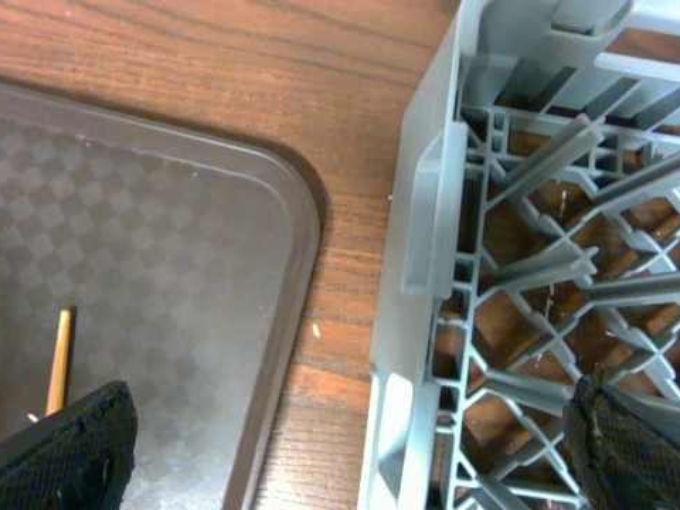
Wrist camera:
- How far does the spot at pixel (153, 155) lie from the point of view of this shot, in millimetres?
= 262
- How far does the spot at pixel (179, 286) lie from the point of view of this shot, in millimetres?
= 251
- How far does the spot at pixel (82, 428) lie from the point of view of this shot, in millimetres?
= 79
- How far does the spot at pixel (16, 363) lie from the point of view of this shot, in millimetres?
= 242
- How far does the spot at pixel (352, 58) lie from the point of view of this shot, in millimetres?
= 279
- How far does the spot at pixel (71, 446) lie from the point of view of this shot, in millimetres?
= 76
